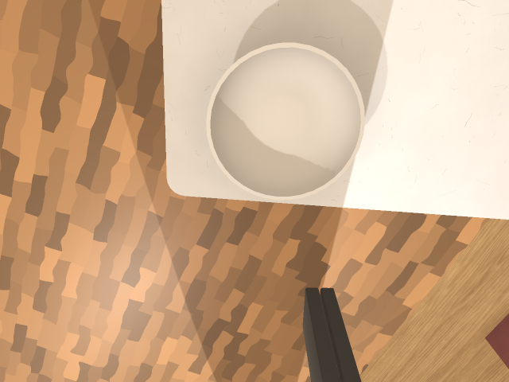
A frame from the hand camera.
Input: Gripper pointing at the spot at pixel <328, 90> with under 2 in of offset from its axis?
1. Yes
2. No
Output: 2
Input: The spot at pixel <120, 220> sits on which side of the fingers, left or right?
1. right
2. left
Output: 2
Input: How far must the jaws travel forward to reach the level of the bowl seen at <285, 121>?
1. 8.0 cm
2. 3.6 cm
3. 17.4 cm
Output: 3
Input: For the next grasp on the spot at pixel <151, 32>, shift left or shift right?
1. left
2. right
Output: 1
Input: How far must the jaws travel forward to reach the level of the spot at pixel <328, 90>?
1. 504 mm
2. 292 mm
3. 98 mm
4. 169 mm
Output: 4
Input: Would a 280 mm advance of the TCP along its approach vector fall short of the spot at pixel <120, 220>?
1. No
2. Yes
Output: 1
